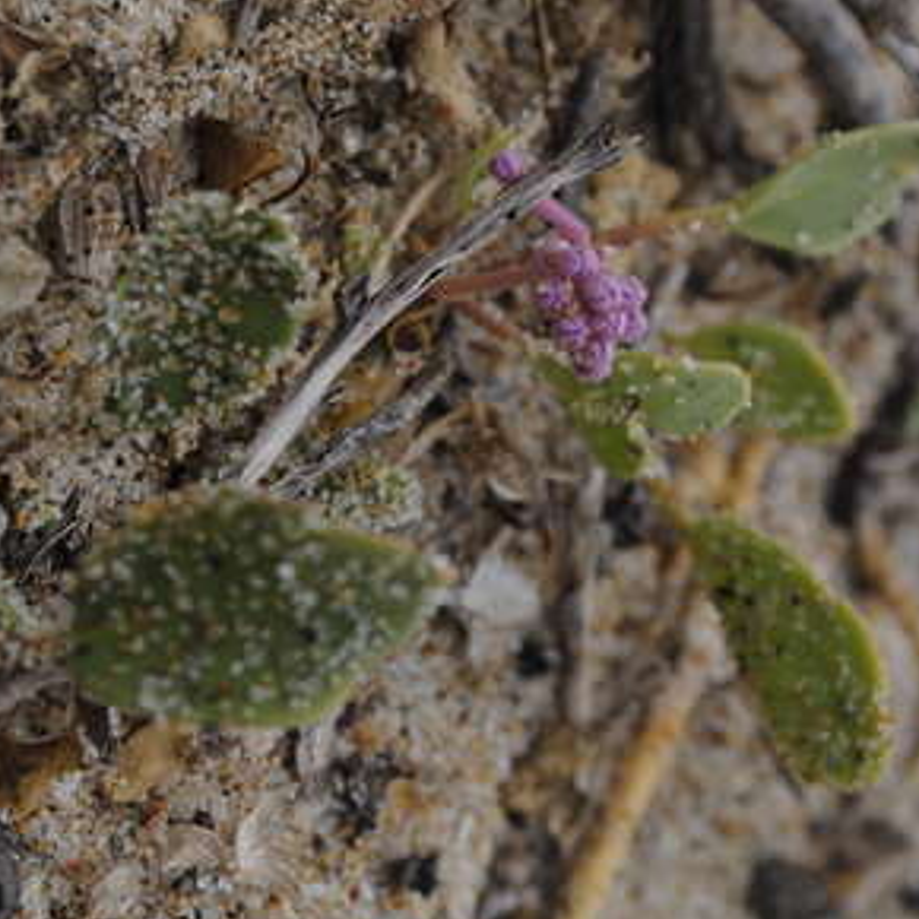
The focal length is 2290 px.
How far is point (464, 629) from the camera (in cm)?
15.9
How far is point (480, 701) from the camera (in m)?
0.160
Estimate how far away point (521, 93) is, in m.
0.159
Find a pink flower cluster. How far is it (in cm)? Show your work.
Pixel: (578, 286)
Endpoints: (511, 150), (613, 362)
Size in pixels = sqrt((613 - 511)**2 + (362 - 150)**2) = 235 px
Physical size ~ 1.5 cm
Depth = focal length * physical size / size in pixels = 2290 * 1.5 / 235 = 14.6 cm
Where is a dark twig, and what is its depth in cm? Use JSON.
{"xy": [686, 30], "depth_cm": 16.8}
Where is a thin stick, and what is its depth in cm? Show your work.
Pixel: (413, 289)
Endpoints: (239, 473), (606, 131)
Size in pixels = sqrt((606 - 239)**2 + (473 - 131)**2) = 502 px
Physical size ~ 3.1 cm
Depth = focal length * physical size / size in pixels = 2290 * 3.1 / 502 = 14.1 cm
